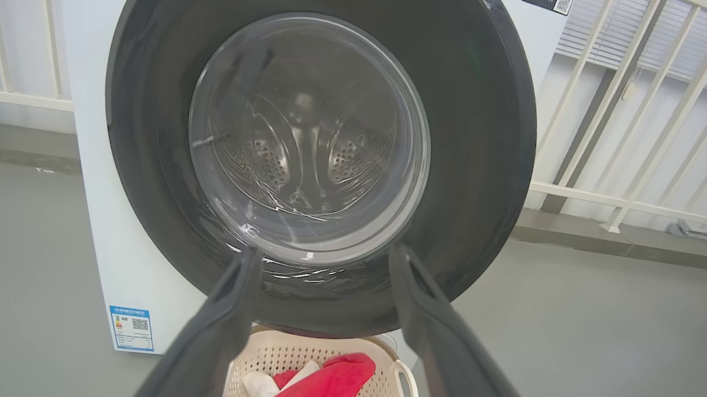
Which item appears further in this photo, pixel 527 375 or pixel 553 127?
pixel 553 127

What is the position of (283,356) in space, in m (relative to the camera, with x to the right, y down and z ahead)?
(-0.124, 0.282, 0.573)

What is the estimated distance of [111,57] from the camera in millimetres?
342

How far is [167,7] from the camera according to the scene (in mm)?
322

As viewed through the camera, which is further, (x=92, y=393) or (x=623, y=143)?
(x=623, y=143)

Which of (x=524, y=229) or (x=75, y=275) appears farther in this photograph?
(x=524, y=229)

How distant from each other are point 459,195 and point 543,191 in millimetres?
1422

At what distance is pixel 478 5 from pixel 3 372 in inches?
34.50

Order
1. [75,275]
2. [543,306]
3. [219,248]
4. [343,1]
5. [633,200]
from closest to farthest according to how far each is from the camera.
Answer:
[343,1] → [219,248] → [75,275] → [543,306] → [633,200]

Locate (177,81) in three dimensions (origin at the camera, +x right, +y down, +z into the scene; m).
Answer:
(-0.209, -0.140, 0.375)

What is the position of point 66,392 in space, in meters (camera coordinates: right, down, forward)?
(-0.483, 0.330, 0.494)

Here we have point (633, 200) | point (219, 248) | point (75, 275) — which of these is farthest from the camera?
point (633, 200)

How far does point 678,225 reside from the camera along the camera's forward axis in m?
1.574

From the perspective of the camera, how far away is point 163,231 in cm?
43.3

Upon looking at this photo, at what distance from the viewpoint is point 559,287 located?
1.175m

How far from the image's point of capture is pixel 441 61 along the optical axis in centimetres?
32.0

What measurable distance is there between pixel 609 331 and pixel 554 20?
38.22 inches

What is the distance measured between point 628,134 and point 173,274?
165.6 cm

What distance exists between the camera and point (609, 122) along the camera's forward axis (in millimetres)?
1388

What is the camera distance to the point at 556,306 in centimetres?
106.3

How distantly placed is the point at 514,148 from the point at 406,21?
0.156 m

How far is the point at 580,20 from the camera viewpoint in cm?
126.0

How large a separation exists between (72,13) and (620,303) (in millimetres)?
1555
